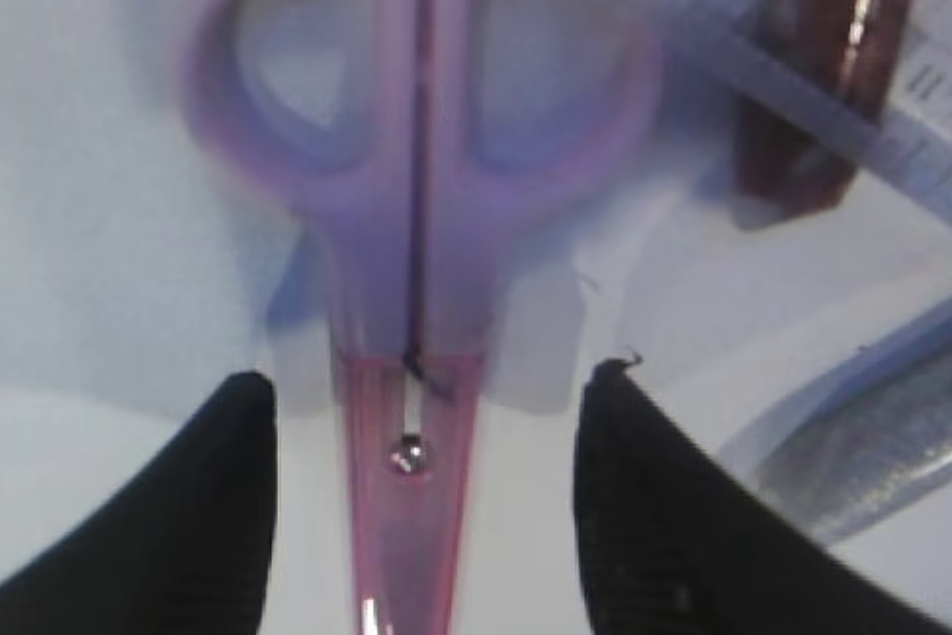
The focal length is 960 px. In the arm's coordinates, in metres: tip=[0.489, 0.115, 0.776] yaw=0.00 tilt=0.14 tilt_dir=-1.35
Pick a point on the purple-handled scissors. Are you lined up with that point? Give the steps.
Purple-handled scissors: pixel (415, 241)
Going straight down, the gripper lands at: (428, 406)
Offset right in the picture ≈ -0.002 m
Offset up in the picture ≈ 0.025 m
Picture right, in the arm's axes = (cos(yaw), sin(yaw)) = (cos(0.00), sin(0.00)) = (1.000, 0.000)
Picture up, in the arm's axes = (-sin(yaw), cos(yaw)) = (0.000, 1.000)
Move = offset right · picture right + offset up · picture up = -0.002 · (1.000, 0.000) + 0.025 · (0.000, 1.000) = (-0.002, 0.025) m
Target = tip + move = (0.489, 0.115) + (-0.002, 0.025) = (0.487, 0.140) m
Length of the move = √((-0.002)² + 0.025²) = 0.025 m
Lined up (within 0.02 m)? 0.025 ≥ 0.02, so no
